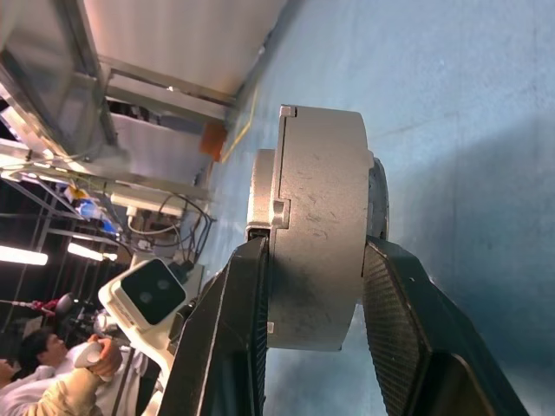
The vector from the surface at (x=490, y=49) to the motor housing @ (x=316, y=225) has a length of 124 millimeters.
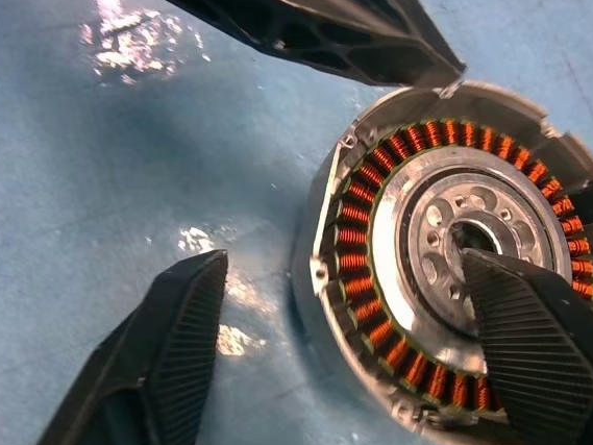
The vector from the motor housing @ (x=361, y=269) to the surface at (x=522, y=344) has a length of 43 millimeters.
